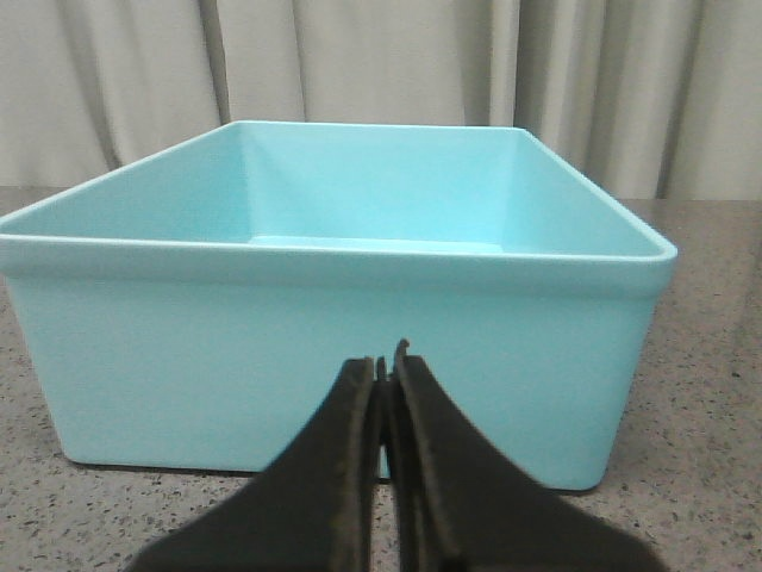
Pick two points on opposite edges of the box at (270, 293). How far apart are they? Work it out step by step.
Real span ~ 21.8 cm
Opposite edges: (8, 280), (650, 314)
Span in the image = sqrt((650 - 8)**2 + (314 - 280)**2) = 643 px
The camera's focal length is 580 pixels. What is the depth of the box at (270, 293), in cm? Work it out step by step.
Depth = focal length * real span / span in the image = 580 * 21.8 / 643 = 19.7 cm
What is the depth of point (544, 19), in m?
0.645
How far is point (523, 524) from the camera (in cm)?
6.1
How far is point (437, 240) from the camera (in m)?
0.510
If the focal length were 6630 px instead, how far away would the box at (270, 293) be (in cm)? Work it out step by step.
Depth = focal length * real span / span in the image = 6630 * 21.8 / 643 = 224.8 cm
